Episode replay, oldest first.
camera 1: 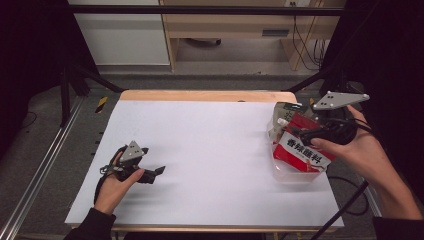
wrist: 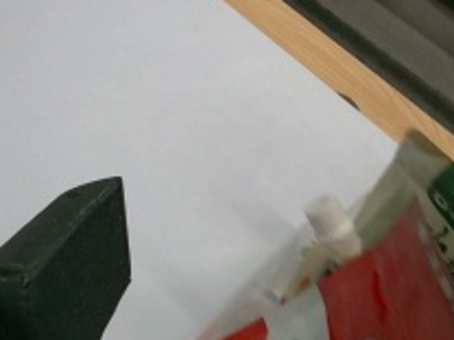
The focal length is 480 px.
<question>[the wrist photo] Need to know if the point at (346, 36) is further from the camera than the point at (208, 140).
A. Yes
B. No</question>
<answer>A</answer>
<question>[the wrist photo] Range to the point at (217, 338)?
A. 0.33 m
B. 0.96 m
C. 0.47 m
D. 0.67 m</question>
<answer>A</answer>
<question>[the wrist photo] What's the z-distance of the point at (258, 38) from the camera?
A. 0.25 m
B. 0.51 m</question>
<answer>B</answer>
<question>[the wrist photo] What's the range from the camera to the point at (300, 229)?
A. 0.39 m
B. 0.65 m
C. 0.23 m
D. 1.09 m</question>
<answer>A</answer>
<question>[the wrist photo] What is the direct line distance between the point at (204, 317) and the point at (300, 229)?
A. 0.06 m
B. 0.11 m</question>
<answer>B</answer>
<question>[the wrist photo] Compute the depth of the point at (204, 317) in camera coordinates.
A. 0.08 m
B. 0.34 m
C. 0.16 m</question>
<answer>B</answer>
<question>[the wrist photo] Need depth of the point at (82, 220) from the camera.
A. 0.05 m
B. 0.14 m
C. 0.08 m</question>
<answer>C</answer>
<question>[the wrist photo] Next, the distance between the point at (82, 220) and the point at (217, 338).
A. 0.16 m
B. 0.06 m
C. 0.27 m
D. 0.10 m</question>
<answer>C</answer>
